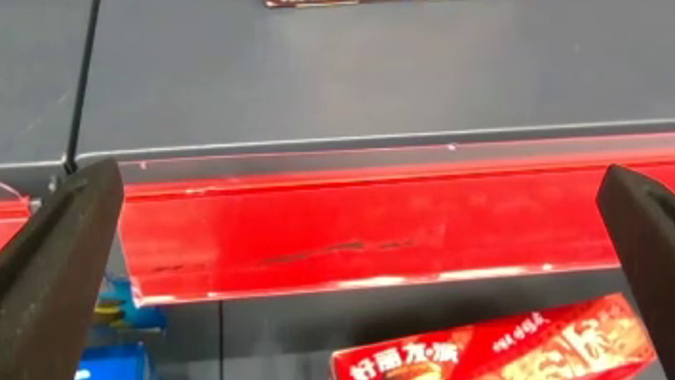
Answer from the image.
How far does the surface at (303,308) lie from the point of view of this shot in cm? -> roughly 57.3 centimetres
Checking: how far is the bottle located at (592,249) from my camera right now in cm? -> not in the image
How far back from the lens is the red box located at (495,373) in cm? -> roughly 45.0 centimetres
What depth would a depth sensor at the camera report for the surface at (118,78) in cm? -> roughly 19.3 centimetres
